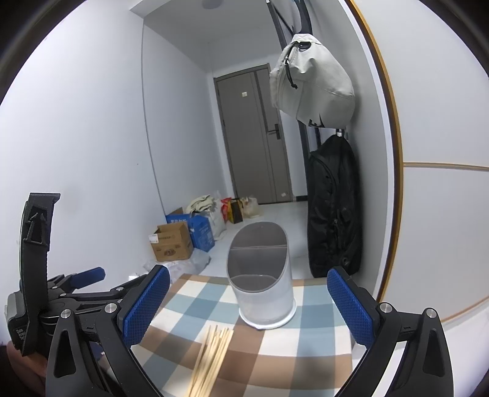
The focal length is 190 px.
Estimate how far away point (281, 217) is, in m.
2.06
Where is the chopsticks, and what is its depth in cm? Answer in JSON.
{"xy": [211, 357], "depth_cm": 24.5}
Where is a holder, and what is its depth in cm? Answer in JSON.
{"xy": [263, 293], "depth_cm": 26.8}
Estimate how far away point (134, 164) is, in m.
1.15
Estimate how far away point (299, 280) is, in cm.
42.3
